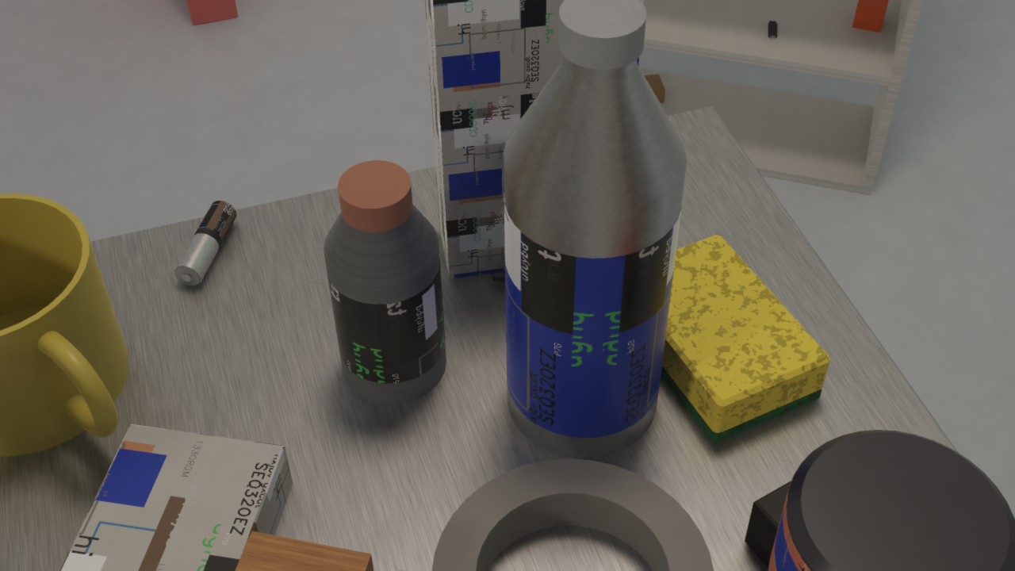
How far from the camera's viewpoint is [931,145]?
2176 millimetres

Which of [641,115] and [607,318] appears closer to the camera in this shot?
[641,115]

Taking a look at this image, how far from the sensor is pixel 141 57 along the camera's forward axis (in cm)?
237.4

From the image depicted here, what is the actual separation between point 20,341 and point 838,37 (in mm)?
1697

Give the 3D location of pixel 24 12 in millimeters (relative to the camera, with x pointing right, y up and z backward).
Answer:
(-952, 539, -2482)

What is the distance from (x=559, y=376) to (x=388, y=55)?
1.924m

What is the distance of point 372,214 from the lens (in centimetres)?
50.8

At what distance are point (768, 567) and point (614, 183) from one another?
5.80 inches

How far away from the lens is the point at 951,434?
1.745 meters

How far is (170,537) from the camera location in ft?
1.636

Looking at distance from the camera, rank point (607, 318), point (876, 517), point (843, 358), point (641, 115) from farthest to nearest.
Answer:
point (843, 358), point (607, 318), point (641, 115), point (876, 517)

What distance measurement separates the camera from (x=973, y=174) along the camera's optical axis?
2.122 meters

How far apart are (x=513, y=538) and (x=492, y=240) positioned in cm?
15.9

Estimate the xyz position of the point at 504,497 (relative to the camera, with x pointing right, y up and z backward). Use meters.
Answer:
(-0.001, -0.087, -0.516)

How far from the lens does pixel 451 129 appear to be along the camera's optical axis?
567mm

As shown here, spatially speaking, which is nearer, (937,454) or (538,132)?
(937,454)

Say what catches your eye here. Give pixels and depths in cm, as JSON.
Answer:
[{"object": "mug", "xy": [55, 331], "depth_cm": 52.7}, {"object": "sponge", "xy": [734, 344], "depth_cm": 56.6}]

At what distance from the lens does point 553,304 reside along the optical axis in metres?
0.492
